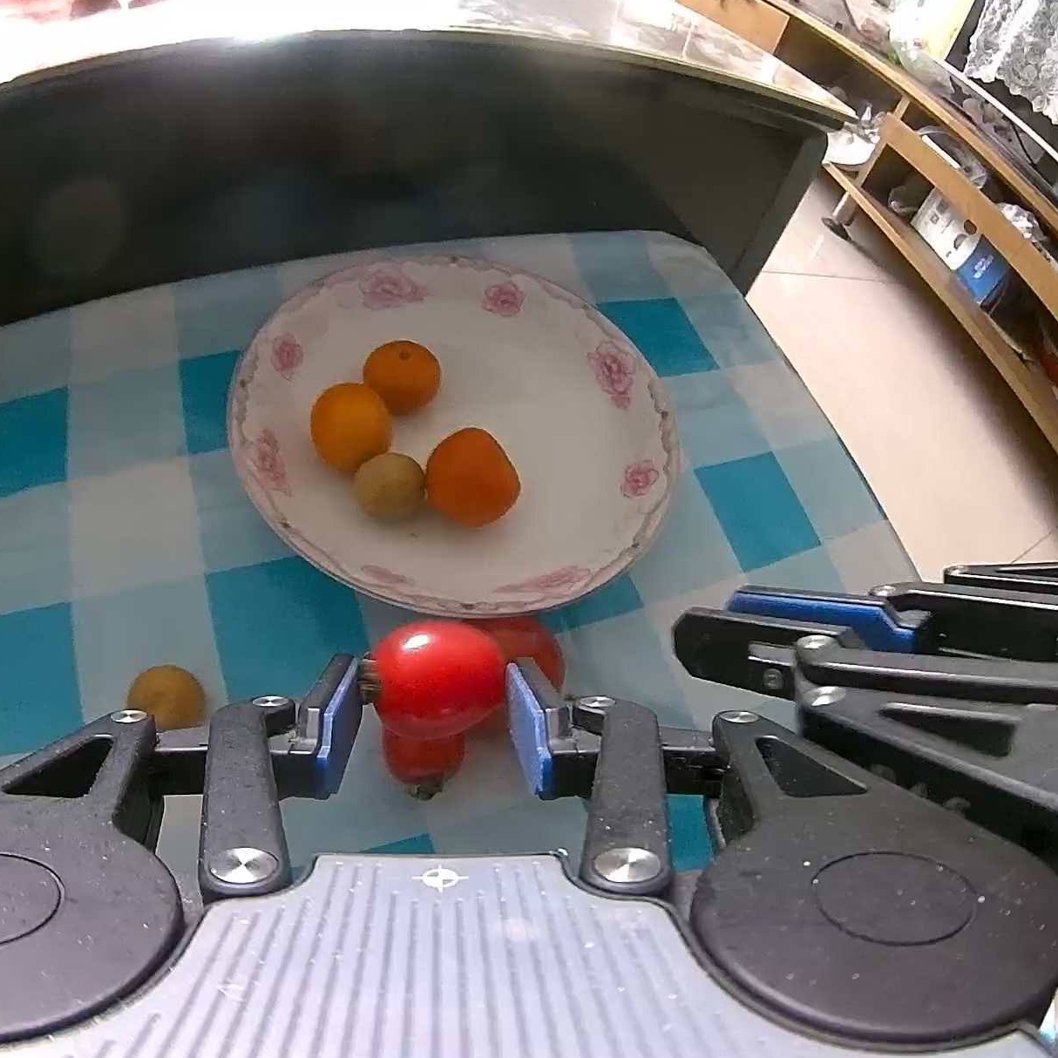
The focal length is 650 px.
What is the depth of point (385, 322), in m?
0.298
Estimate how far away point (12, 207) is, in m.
0.225
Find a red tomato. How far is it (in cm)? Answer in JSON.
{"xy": [438, 671], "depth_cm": 13.7}
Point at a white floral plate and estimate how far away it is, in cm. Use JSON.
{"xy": [535, 368], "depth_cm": 30.2}
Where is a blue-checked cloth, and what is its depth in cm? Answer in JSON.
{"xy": [75, 537], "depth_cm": 23.8}
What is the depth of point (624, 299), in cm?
35.2
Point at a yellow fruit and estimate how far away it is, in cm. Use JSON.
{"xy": [351, 423], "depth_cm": 24.4}
